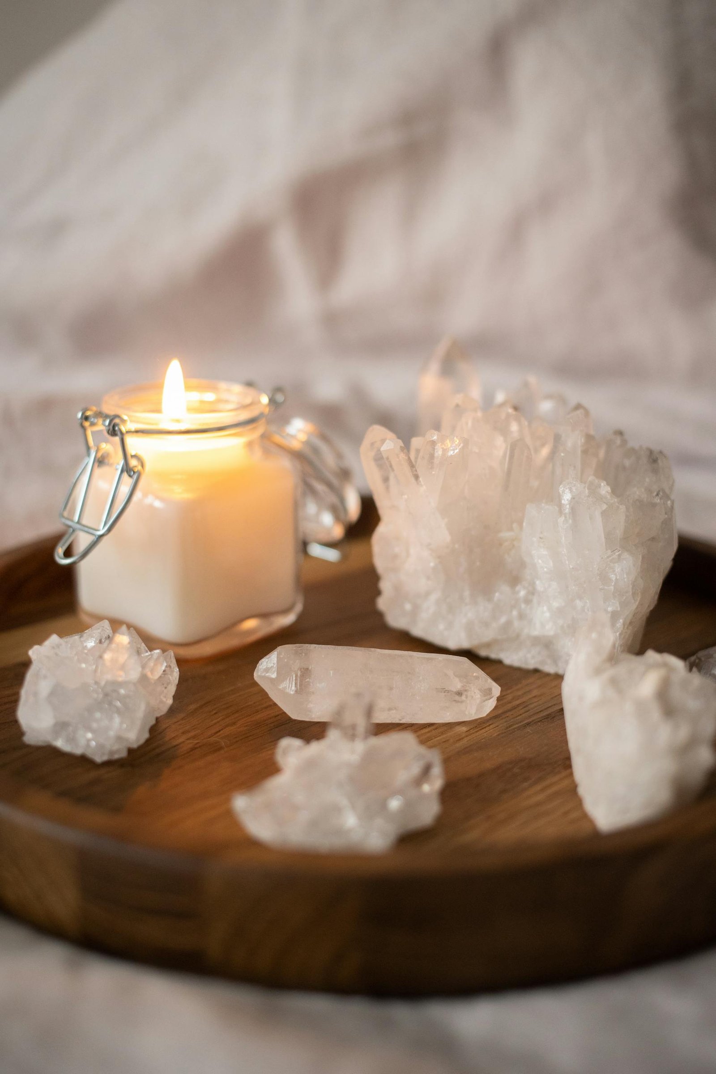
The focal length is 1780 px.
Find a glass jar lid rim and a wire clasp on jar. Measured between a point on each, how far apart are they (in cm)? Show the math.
Glass jar lid rim: pixel (198, 407), depth ≈ 51.4 cm
Wire clasp on jar: pixel (85, 482), depth ≈ 50.1 cm
Difference in the image plane ≈ 3.8 cm
Depth difference = 51.4 − 50.1 = 1.3 cm
Distance = √(difference in the image plane² + depth difference²) = √(3.8² + 1.3²) = 4.0 cm
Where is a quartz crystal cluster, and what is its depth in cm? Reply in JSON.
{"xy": [515, 522], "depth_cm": 50.1}
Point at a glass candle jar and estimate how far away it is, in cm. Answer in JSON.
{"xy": [187, 520], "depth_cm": 47.9}
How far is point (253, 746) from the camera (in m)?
0.451
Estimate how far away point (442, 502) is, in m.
0.498
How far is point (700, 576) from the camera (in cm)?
54.7
